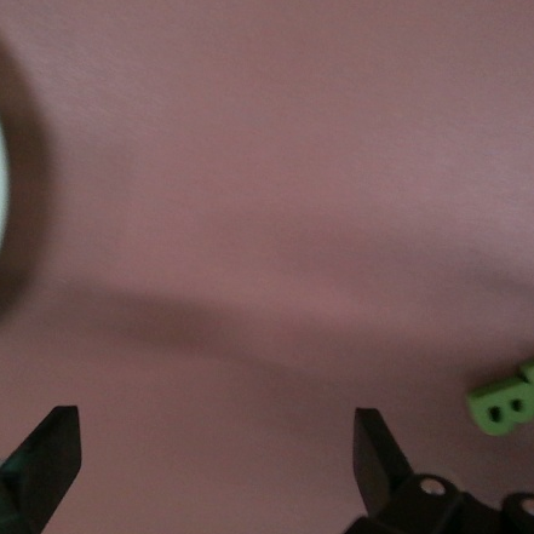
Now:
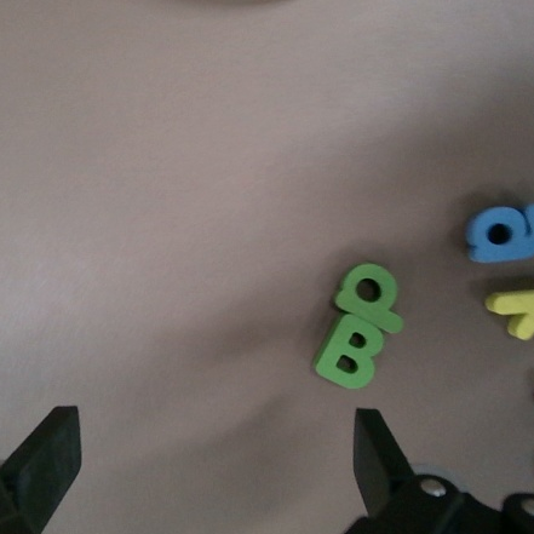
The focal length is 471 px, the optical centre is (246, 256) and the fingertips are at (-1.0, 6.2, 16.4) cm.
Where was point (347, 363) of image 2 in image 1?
[492, 413]
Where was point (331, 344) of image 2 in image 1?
[495, 394]
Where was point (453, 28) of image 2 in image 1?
out of view
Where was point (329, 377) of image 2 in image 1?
[474, 413]
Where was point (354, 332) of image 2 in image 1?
[518, 398]
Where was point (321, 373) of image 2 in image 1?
[470, 407]
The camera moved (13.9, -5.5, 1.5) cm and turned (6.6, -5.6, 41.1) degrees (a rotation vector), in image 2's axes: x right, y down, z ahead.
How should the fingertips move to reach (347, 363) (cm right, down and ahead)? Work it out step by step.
Match in image 1: (492, 413)
Lens distortion: small
Corrected for the turn = (492, 413) rotated by (-6.6, 5.6, -41.1) degrees = (624, 244)
Shift in x = 624 − 347 = 277 px
Pixels from centre = 624 − 246 = 378 px
Depth = (focal length × move right − pixels from centre × move ahead) / shift = (471 × 13.9 − 378 × 1.5) / 277 = (6546.9 − 567) / 277 = 5979.9 / 277 = 21.6 cm
Right of the camera = (x − centre x) × depth / focal length = (347 − 246) × 21.6 / 471 = 4.6 cm
Down from the camera = (y − centre y) × depth / focal length = (363 − 256) × 21.6 / 471 = 4.9 cm
Offset = (right, down, depth) − fingertips = (4.6, 4.9, 21.6) − (-1.0, 6.2, 16.4) = (5.6, -1.3, 5.2) cm
Between the fingers? no
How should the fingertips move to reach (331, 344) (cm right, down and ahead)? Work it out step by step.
Match in image 1: (495, 394)
Lens distortion: small
Corrected for the turn = (495, 394) rotated by (-6.6, 5.6, -41.1) degrees = (611, 226)
Shift in x = 611 − 331 = 280 px
Pixels from centre = 611 − 246 = 365 px
Depth = (focal length × move right − pixels from centre × move ahead) / shift = (471 × 13.9 − 365 × 1.5) / 280 = (6546.9 − 547.5) / 280 = 5999.4 / 280 = 21.4 cm
Right of the camera = (x − centre x) × depth / focal length = (331 − 246) × 21.4 / 471 = 3.9 cm
Down from the camera = (y − centre y) × depth / focal length = (344 − 256) × 21.4 / 471 = 4.0 cm
Offset = (right, down, depth) − fingertips = (3.9, 4.0, 21.4) − (-1.0, 6.2, 16.4) = (4.9, -2.2, 5.0) cm
Between the fingers? no
